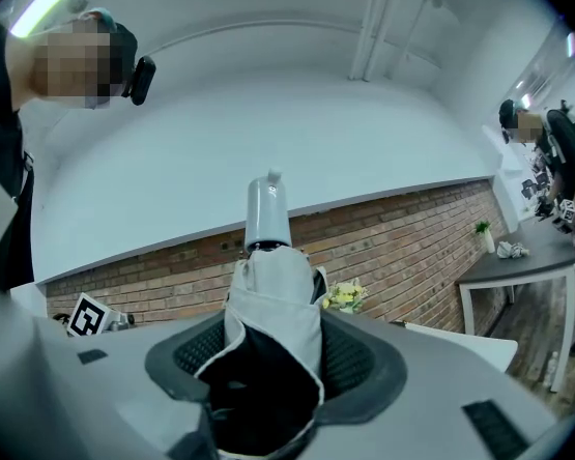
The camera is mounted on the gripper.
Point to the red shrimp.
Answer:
No red shrimp in view, so I can't say.
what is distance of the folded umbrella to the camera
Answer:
0.088 m
